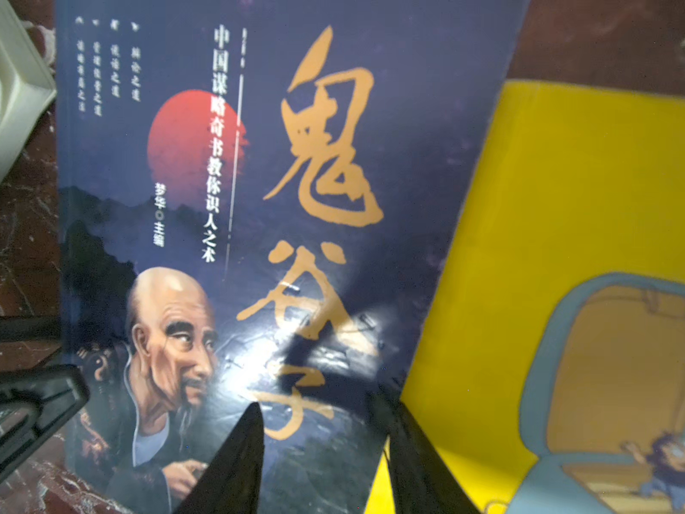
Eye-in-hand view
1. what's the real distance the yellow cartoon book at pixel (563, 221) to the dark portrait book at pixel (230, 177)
approx. 0.091m
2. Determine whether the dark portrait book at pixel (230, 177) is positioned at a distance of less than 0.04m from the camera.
no
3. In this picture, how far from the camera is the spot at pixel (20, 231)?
approx. 0.145m
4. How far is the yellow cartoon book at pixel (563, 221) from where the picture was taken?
approx. 0.073m
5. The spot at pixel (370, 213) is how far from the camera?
approx. 0.079m
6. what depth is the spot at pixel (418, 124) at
approx. 0.071m
